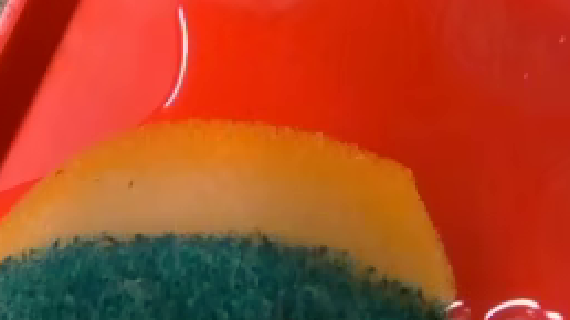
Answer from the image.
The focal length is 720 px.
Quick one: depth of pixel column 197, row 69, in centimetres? 18.5 cm
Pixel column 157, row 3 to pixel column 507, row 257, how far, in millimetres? 121 mm
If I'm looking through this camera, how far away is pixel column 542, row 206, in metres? 0.215 m
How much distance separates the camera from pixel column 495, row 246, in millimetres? 212 mm
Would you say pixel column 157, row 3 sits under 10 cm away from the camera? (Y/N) N
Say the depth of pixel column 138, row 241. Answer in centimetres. 7.0 cm
